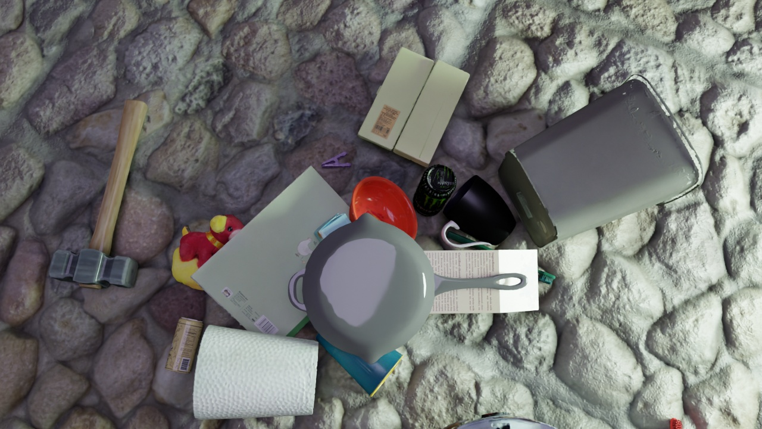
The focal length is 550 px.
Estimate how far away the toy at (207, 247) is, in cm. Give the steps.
Opposite edges: (230, 214), (185, 285)
Physical size ≈ 13.5 cm
Size in pixels = √((230 - 185)² + (285 - 214)²) = 84 px
Depth = focal length × physical size / size in pixels = 550 × 13.5 / 84 = 88.4 cm
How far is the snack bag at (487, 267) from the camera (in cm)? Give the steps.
Opposite edges: (424, 252), (537, 251)
Physical size ≈ 17.7 cm
Size in pixels = √((537 - 424)² + (252 - 251)²) = 113 px
Depth = focal length × physical size / size in pixels = 550 × 17.7 / 113 = 86.2 cm
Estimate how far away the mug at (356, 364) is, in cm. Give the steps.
Opposite edges: (317, 335), (374, 395)
Physical size ≈ 12.6 cm
Size in pixels = √((374 - 317)² + (395 - 335)²) = 83 px
Depth = focal length × physical size / size in pixels = 550 × 12.6 / 83 = 83.5 cm
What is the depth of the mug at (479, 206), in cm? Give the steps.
Opposite edges: (456, 191), (508, 236)
Physical size ≈ 11.1 cm
Size in pixels = √((508 - 456)² + (236 - 191)²) = 69 px
Depth = focal length × physical size / size in pixels = 550 × 11.1 / 69 = 88.5 cm
